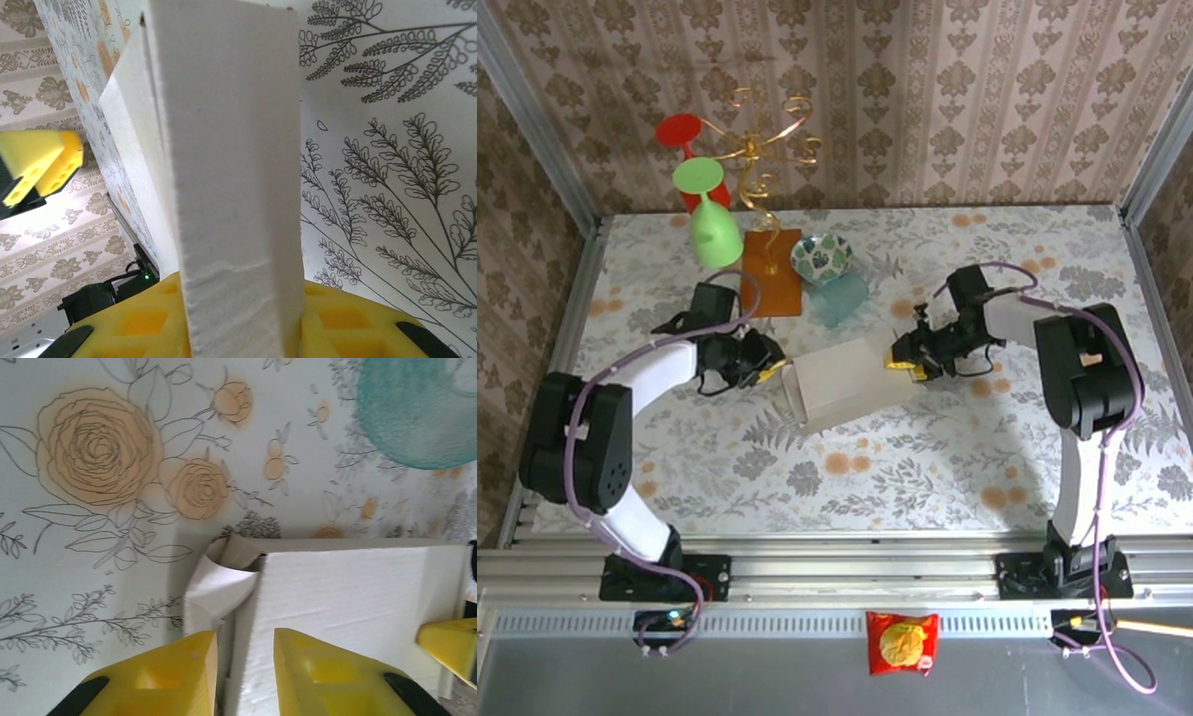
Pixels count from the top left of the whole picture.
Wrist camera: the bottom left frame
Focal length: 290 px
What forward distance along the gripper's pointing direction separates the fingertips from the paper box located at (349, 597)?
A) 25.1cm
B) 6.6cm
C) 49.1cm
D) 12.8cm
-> B
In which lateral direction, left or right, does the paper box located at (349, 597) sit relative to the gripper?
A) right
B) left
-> A
